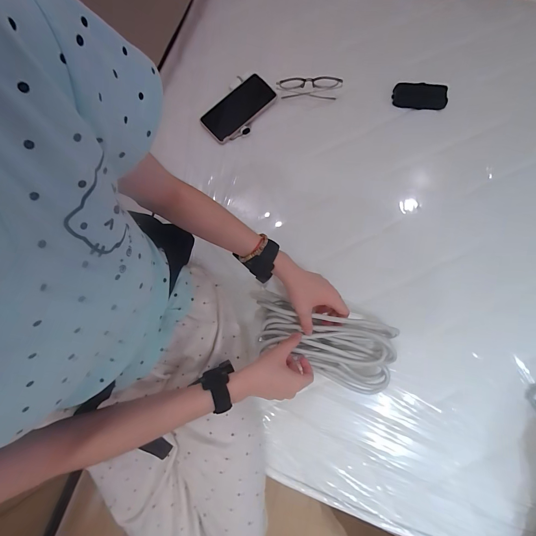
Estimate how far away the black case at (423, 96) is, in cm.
65.4
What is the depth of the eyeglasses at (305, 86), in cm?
64.9
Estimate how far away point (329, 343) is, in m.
0.450
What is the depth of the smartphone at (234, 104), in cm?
65.8
